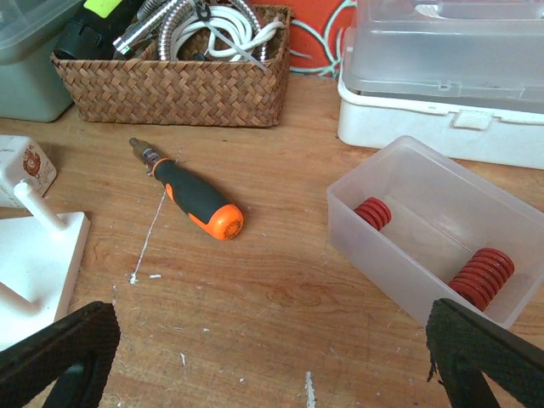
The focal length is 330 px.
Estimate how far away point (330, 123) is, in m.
0.424
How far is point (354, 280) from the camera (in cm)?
28.6
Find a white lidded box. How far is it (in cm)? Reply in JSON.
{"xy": [451, 77], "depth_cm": 30.8}
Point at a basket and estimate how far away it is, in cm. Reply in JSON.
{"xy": [174, 81], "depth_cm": 36.5}
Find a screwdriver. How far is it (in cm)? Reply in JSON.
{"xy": [190, 200], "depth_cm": 30.3}
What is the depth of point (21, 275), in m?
0.276
